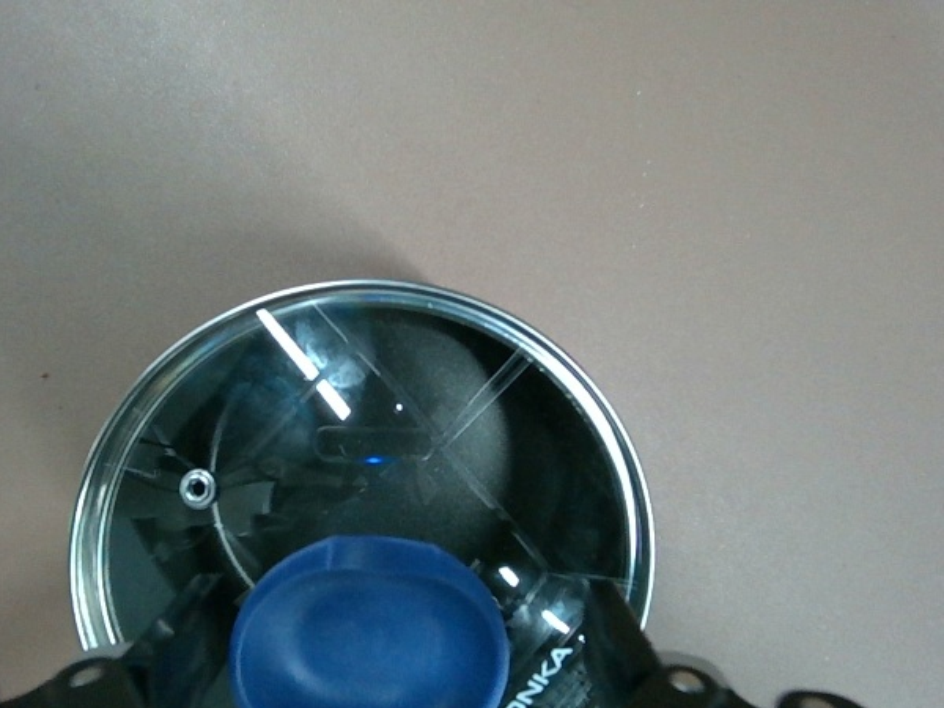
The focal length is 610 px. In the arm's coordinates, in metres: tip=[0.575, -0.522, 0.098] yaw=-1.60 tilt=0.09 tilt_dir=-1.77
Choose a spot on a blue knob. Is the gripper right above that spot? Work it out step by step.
Blue knob: at (370, 645)
Where the gripper would land: (407, 614)
Gap right in the picture ≈ -0.009 m
Gap up in the picture ≈ 0.006 m, after correcting for the viewing angle (in raw pixels, the point is below the landing spot)
Picture right, in the arm's axes = (cos(yaw), sin(yaw)) = (cos(-1.60), sin(-1.60)) = (-0.029, -1.000)
Picture up, in the arm's axes = (-sin(yaw), cos(yaw)) = (1.000, -0.029)
Move = gap right · picture right + gap up · picture up = -0.009 · (-0.029, -1.000) + 0.006 · (1.000, -0.029) = (0.006, 0.009) m
New position = tip + move = (0.575, -0.522) + (0.006, 0.009) = (0.581, -0.513) m
Length of the move = √(0.006² + 0.009²) = 0.011 m
Lined up (within 0.02 m)? 0.011 < 0.02, so yes
